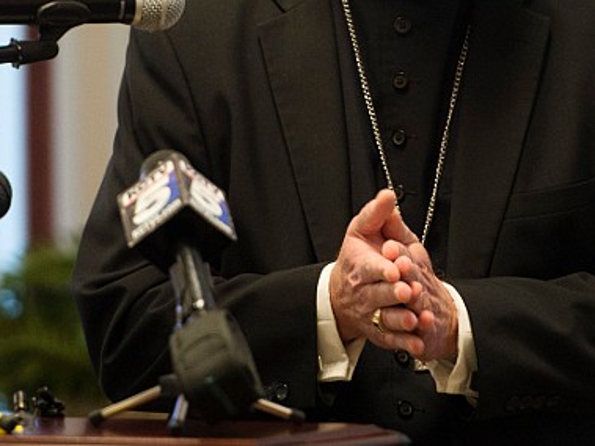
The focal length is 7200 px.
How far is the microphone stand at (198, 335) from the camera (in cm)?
487.6
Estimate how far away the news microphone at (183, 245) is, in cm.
491.7
